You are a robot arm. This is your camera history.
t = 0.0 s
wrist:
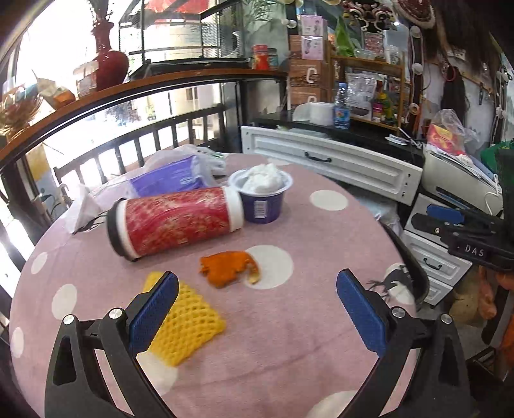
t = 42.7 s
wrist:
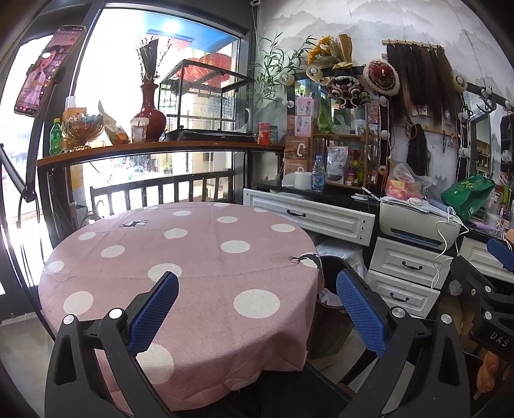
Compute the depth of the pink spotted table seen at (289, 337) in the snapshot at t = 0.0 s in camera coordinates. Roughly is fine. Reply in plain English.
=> It's 0.16 m away.
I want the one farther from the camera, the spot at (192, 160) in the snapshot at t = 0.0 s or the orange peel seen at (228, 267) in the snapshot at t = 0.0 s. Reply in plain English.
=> The spot at (192, 160) in the snapshot at t = 0.0 s.
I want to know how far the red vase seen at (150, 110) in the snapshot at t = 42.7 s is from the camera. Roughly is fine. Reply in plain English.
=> The depth is 0.93 m.
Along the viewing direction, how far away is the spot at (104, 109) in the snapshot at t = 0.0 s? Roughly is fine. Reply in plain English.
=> It's about 0.59 m away.
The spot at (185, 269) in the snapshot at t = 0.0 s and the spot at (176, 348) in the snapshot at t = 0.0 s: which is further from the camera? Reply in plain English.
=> the spot at (185, 269) in the snapshot at t = 0.0 s
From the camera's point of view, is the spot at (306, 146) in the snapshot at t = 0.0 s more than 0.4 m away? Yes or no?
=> Yes
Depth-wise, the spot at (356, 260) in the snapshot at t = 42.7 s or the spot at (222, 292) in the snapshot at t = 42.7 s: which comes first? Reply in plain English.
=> The nearer one is the spot at (222, 292) in the snapshot at t = 42.7 s.
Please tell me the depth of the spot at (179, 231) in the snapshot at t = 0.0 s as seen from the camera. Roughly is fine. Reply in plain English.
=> Somewhere near 0.23 m.
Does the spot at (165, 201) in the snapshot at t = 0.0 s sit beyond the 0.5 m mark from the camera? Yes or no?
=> No
